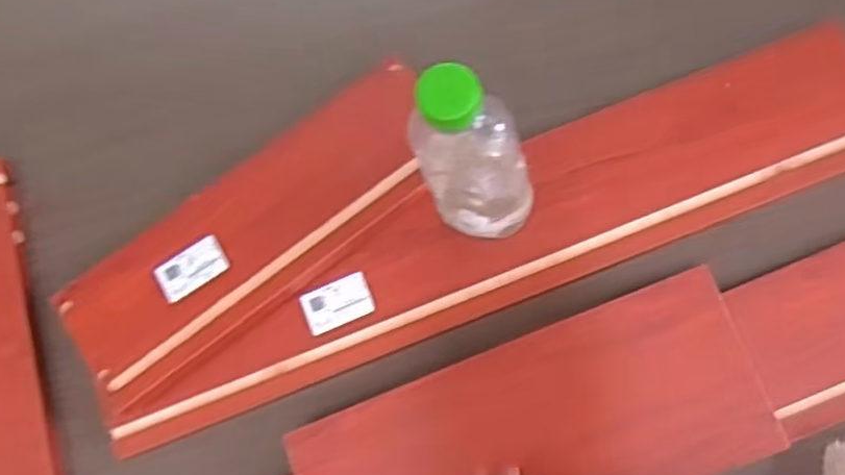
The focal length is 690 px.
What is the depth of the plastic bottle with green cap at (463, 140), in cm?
54.0
